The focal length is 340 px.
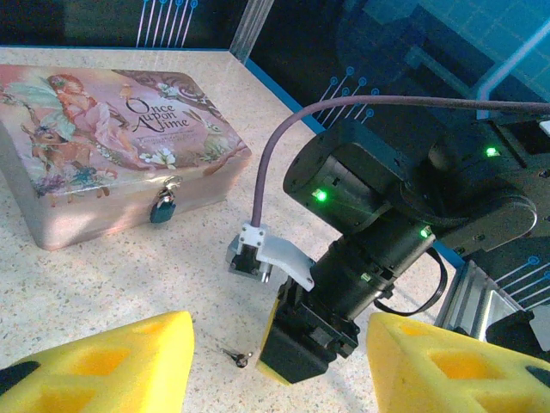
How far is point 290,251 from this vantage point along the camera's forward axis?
283mm

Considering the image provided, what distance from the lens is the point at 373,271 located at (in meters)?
0.246

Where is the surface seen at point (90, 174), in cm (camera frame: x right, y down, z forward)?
(-16.6, -2.9, 29.9)

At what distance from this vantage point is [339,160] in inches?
8.53

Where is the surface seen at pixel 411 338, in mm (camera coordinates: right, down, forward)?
(30, 29, 73)

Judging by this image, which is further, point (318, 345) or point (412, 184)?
point (318, 345)

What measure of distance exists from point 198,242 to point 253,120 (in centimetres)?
32.6

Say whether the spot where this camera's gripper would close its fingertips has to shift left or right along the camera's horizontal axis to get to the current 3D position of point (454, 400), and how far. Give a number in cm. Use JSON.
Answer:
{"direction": "right", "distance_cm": 2.7}

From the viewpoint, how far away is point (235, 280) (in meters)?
0.402

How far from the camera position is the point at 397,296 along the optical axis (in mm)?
517

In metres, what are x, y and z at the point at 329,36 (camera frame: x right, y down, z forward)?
(0.119, -0.369, 0.724)

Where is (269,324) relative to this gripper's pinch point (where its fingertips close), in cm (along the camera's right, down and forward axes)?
(-0.6, 6.9, 19.6)

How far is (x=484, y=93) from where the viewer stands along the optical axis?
0.590 metres

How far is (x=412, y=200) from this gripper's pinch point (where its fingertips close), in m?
0.158

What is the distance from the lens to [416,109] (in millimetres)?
666

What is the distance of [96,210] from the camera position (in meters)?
0.315

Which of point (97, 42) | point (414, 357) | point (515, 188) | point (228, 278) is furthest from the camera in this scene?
point (97, 42)

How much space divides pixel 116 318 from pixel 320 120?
2.082 ft

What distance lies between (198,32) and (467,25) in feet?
1.750

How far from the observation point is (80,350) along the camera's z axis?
0.068m

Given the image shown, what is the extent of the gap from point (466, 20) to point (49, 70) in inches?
25.10

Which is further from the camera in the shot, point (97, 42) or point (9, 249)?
point (97, 42)

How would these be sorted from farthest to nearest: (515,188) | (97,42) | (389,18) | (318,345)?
1. (389,18)
2. (97,42)
3. (318,345)
4. (515,188)

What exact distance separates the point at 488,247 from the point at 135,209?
320 millimetres

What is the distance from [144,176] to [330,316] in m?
0.216

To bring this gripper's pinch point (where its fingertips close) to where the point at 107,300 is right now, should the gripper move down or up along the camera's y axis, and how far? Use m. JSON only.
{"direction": "down", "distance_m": 0.057}

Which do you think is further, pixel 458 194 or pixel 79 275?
pixel 79 275
